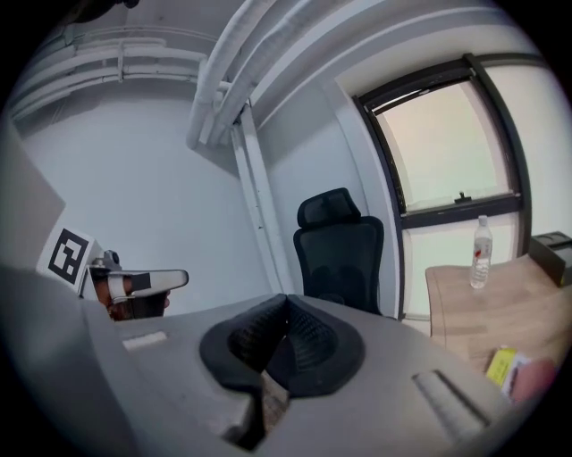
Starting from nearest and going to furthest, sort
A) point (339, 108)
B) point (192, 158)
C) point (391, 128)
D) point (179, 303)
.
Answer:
point (339, 108) → point (391, 128) → point (179, 303) → point (192, 158)

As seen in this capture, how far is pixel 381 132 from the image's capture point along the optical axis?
25.85 inches

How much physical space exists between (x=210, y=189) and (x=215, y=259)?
0.61 meters

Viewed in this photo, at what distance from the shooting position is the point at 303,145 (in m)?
0.79

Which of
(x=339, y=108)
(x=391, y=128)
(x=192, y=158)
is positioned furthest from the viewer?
(x=192, y=158)

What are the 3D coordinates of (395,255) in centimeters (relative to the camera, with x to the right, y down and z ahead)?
(56.5, 14.6, 57.9)

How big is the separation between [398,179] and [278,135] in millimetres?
895

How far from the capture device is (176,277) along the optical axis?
5.83 inches

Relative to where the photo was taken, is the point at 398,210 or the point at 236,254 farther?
the point at 236,254

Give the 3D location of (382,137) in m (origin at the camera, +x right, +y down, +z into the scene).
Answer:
(0.623, -0.586, 0.660)

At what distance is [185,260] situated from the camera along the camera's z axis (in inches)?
35.08

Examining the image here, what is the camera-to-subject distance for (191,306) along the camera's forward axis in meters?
0.86

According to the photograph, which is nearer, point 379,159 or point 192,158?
point 379,159

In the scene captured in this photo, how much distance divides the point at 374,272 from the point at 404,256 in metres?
0.44

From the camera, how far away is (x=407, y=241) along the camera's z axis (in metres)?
0.73

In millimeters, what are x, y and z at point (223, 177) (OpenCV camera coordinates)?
(-597, -484, 1177)

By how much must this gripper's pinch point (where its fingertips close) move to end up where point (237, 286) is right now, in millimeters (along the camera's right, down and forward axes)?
(-448, 499, 1043)

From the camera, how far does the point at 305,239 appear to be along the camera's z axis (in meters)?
0.84

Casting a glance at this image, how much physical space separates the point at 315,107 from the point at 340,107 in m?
0.17

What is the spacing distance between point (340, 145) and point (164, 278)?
33.08 inches

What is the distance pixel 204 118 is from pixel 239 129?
29.3cm

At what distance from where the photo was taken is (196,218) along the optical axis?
38.79 inches

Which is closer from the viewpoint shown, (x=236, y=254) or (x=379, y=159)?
(x=379, y=159)

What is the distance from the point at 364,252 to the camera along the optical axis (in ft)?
1.96

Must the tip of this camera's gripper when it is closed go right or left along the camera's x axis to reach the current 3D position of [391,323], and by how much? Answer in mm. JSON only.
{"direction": "right", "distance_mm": 63}

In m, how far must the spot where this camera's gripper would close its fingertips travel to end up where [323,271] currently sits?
0.71

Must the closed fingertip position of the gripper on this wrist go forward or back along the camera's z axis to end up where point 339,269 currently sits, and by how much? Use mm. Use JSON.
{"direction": "forward", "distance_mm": 575}
